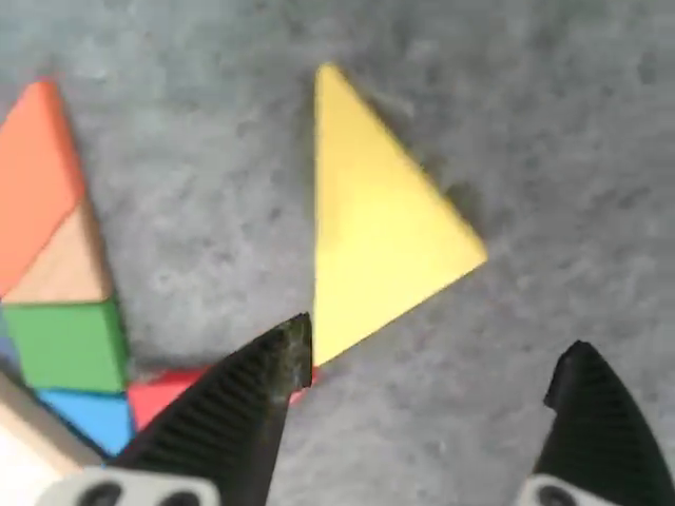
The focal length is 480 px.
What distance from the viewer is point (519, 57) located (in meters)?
0.123

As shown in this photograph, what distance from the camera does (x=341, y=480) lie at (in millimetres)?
196

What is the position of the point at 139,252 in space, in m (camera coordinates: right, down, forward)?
(-0.064, 0.001, 0.159)

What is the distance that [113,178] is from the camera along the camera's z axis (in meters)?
0.149

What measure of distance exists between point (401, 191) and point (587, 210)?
54 mm

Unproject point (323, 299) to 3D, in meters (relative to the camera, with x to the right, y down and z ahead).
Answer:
(-0.003, 0.017, 0.154)

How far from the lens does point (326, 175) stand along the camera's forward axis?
0.449ft

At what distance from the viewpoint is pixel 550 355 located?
160 mm

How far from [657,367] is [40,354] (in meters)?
0.213

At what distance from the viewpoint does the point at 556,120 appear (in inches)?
5.06

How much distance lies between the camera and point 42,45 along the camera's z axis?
13.3 centimetres

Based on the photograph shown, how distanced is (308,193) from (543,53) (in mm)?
73

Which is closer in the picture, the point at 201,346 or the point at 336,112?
the point at 336,112

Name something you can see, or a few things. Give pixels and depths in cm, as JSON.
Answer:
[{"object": "yellow triangle", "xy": [380, 222], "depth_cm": 14.1}]

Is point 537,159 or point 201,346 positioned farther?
point 201,346

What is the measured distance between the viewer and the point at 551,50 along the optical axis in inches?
4.77
